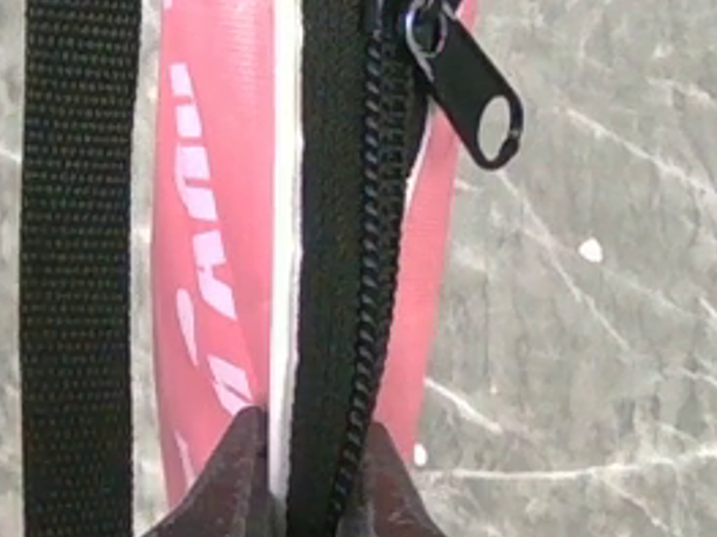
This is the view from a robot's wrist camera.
Operator: Say the depth of the point at (203,211). I need it in metres.
Robot: 0.160
Operator: Straight-line distance, the point at (331,287) to the point at (421,96) (metres)?
Robot: 0.023
Operator: nearer the camera? the point at (85,181) or the point at (331,287)
Robot: point at (331,287)
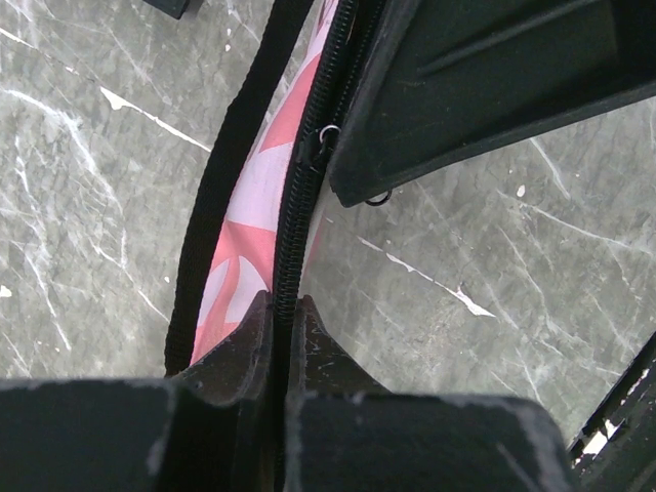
Operator: Say the depth of the point at (320,236). I need it in metres.
Robot: 0.321
Operator: Straight-line distance, the point at (105,340) to the point at (317,108) (metres)?
Robot: 0.304
Operator: nearer the camera? the point at (298,200) or the point at (467,53)
Robot: point at (467,53)
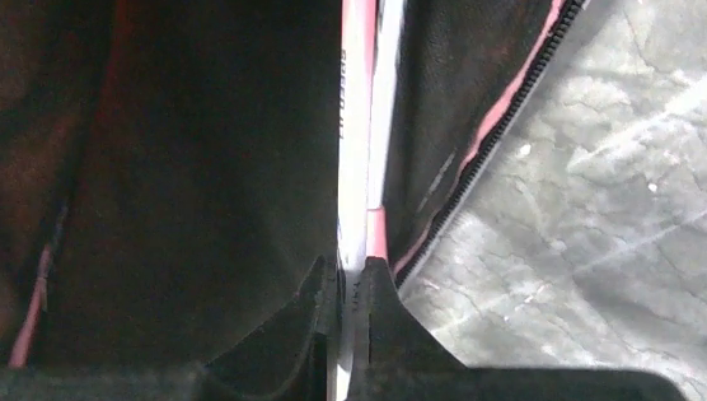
Operator: Say the depth of the point at (673,208). I need it in metres.
Robot: 0.148
Operator: Straight-line distance, the point at (673,208) to the point at (277,362) (metres)?
Robot: 0.123
Operator: nearer the camera? the point at (520,222) or the point at (83,357)
Robot: point at (520,222)
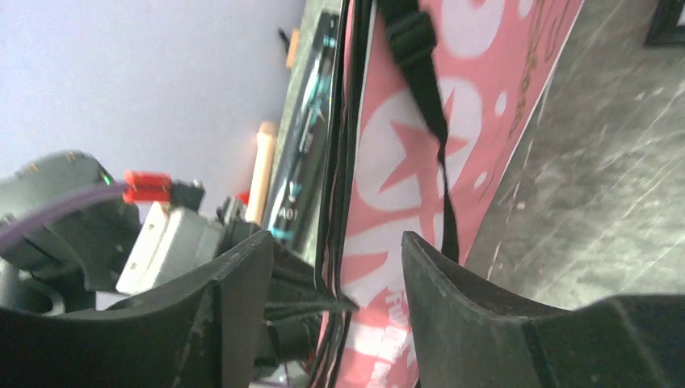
Operator: Say the depth of the point at (92,259). I need it in metres.
Robot: 0.216
Operator: Straight-line distance, the point at (136,175) to the point at (137,141) (metres)?
Robot: 0.520
Operator: nearer the camera? the point at (495,114) or the point at (136,175)
Robot: point at (136,175)
